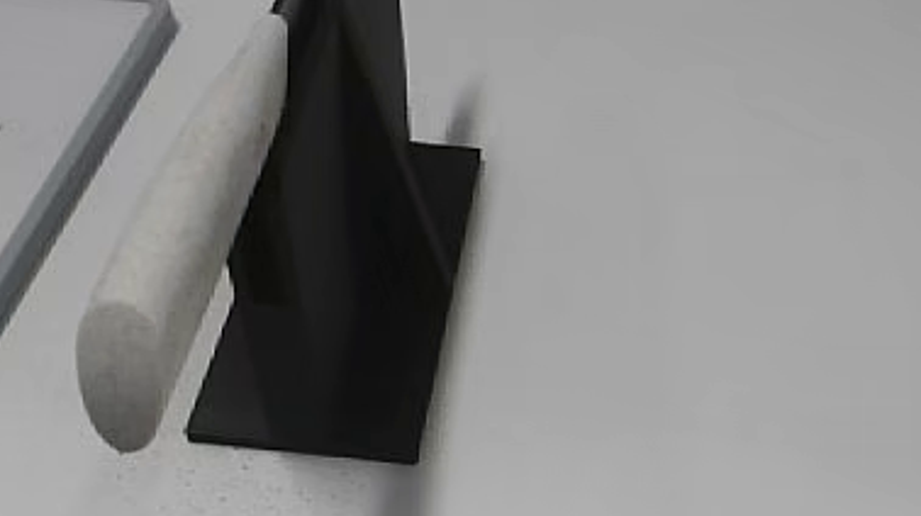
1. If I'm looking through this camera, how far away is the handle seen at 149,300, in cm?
The depth of the handle seen at 149,300 is 24.7 centimeters.
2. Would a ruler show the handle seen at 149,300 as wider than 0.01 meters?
yes
